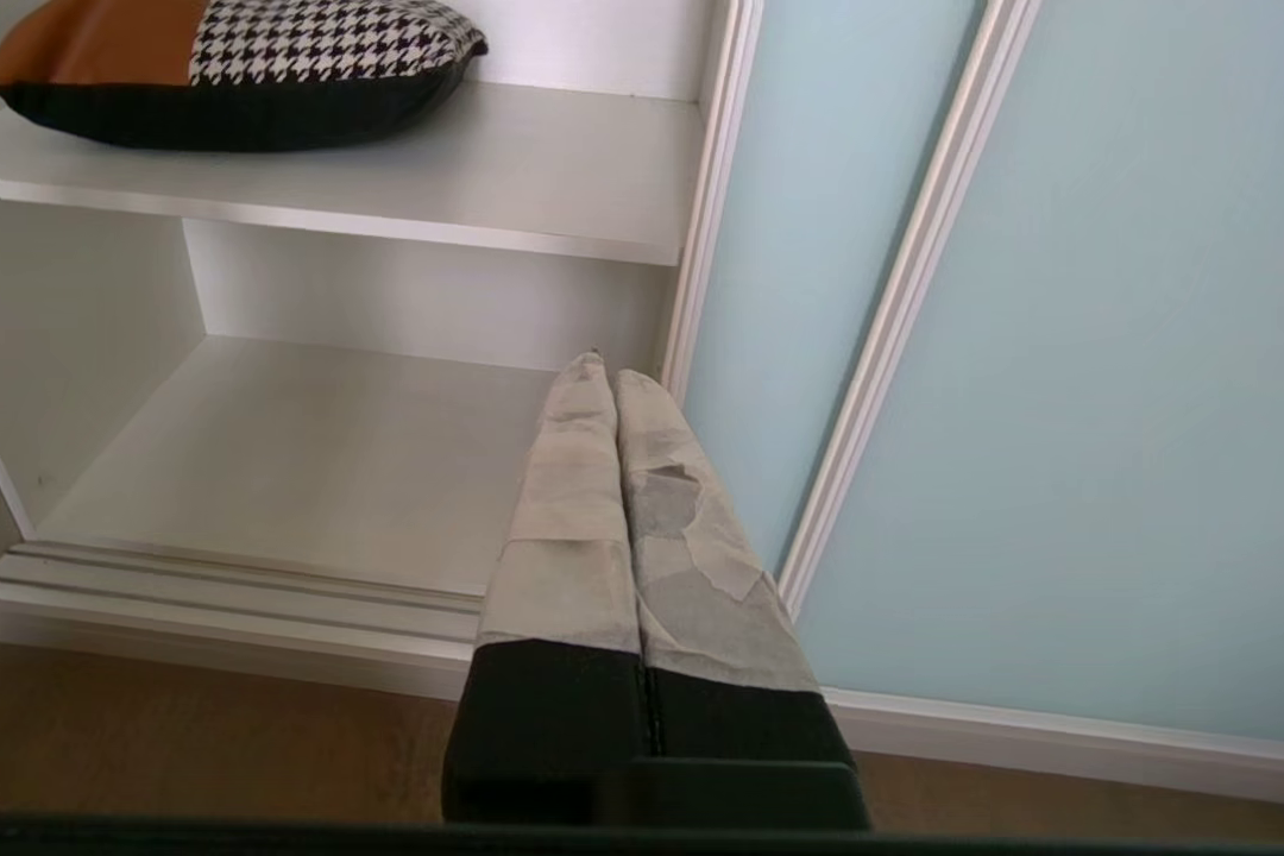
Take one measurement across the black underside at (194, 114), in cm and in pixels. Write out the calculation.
Actual size ≈ 38.2 cm
Endpoints: (35, 123), (441, 102)
Size in pixels = √((441 - 35)² + (123 - 102)²) = 407 px
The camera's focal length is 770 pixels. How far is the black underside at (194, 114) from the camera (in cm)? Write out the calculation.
Depth = focal length × actual size / size in pixels = 770 × 38.2 / 407 = 72.3 cm
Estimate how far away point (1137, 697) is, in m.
0.83
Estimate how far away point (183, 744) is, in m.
0.86
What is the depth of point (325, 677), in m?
0.92
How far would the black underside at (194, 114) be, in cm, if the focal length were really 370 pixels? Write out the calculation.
Depth = focal length × actual size / size in pixels = 370 × 38.2 / 407 = 34.7 cm
